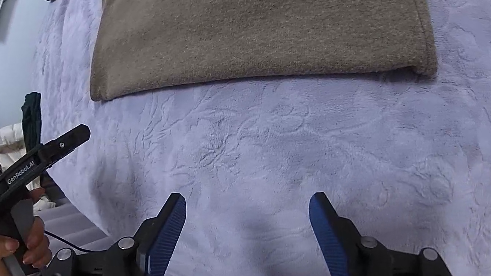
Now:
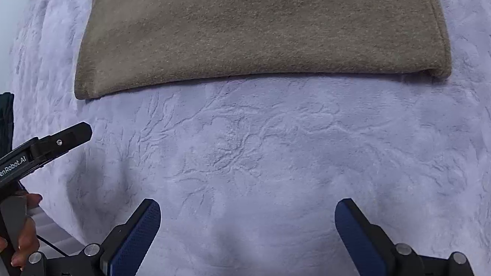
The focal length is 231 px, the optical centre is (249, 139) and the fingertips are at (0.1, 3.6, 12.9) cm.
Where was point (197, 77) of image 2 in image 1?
[185, 83]
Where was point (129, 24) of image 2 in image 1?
[131, 34]
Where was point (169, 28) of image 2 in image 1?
[162, 38]
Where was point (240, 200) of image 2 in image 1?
[222, 194]
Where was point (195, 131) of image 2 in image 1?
[185, 131]
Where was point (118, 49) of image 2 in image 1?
[124, 56]
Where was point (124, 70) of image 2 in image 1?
[129, 76]
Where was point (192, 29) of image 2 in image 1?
[180, 38]
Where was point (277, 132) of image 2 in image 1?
[251, 134]
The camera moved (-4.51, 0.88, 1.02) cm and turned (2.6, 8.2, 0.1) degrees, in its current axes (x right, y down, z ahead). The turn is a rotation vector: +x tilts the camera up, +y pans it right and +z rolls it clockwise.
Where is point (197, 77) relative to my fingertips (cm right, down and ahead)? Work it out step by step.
In image 1: (185, 83)
Lens distortion: small
Without the rotation = (185, 83) rotated by (-2.6, -8.2, -0.1) degrees = (148, 92)
Disparity in x = 148 - 197 = -49 px
Pixels from centre = 148 - 249 = -101 px
Depth = (focal length * move right - pixels from centre * move ahead) / disparity = (231 * (-4.51) - (-101) * 1.02) / (-49) = (-1041.81 - (-103.02)) / (-49) = -938.79 / (-49) = 19.2 cm
Right of the camera: about -4.5 cm
Down from the camera: about -5.4 cm
Offset = (right, down, depth) - fingertips = (-4.5, -5.4, 19.2) - (0.1, 3.6, 12.9) = (-4.6, -9.0, 6.3) cm
Between the fingers? no
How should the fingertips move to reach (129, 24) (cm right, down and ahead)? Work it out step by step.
In image 1: (131, 34)
Lens distortion: large, but it mostly cancels out here
Without the rotation = (131, 34) rotated by (-2.6, -8.2, -0.1) degrees = (89, 38)
Disparity in x = 89 - 129 = -40 px
Pixels from centre = 89 - 249 = -160 px
Depth = (focal length * move right - pixels from centre * move ahead) / disparity = (231 * (-4.51) - (-160) * 1.02) / (-40) = (-1041.81 - (-163.2)) / (-40) = -878.61 / (-40) = 22.0 cm
Right of the camera: about -14.2 cm
Down from the camera: about -13.6 cm
Offset = (right, down, depth) - fingertips = (-14.2, -13.6, 22.0) - (0.1, 3.6, 12.9) = (-14.3, -17.2, 9.1) cm
Between the fingers? no
